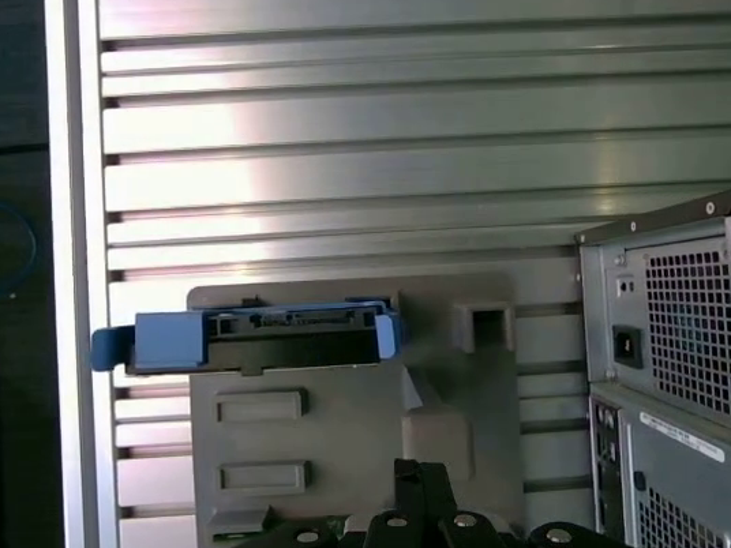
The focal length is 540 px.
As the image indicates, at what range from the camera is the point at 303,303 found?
0.362m

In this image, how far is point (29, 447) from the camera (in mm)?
1176

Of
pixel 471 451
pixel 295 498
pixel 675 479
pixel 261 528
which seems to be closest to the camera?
pixel 471 451

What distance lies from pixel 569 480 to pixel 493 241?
17.1 cm

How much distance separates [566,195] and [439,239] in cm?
9.3

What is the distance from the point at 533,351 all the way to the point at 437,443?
0.169 m

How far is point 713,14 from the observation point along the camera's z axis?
0.366m

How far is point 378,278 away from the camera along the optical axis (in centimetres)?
36.3

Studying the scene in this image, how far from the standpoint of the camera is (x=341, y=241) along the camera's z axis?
1.208ft

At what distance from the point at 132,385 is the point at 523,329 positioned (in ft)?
0.874

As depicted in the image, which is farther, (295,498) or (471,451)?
(295,498)

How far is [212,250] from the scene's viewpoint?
1.214 feet

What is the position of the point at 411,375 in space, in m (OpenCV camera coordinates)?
(0.029, 0.063, 0.335)

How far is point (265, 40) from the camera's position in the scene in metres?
0.372

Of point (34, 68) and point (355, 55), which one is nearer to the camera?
point (355, 55)

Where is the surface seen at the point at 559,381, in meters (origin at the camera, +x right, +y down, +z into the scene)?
(0.133, 0.073, 0.363)

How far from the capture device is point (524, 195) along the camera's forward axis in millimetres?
366
